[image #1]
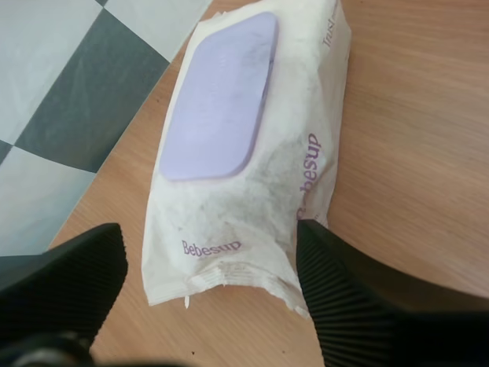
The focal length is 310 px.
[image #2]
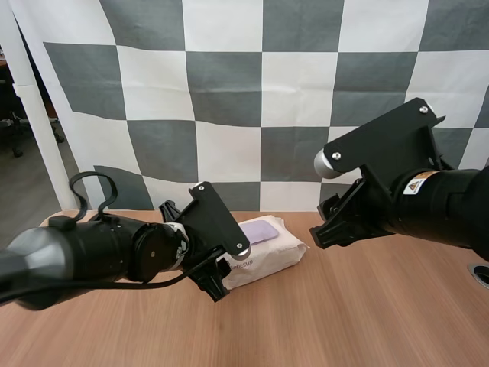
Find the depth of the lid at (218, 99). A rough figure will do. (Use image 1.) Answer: Maybe 17 cm.
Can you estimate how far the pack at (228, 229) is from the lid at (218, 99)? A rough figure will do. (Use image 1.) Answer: That's roughly 7 cm.
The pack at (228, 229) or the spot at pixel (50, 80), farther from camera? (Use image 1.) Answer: The spot at pixel (50, 80) is further away.
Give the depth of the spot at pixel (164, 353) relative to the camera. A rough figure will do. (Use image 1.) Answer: Estimated at 23 cm.
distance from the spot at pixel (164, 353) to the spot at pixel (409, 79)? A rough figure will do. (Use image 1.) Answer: 27 cm
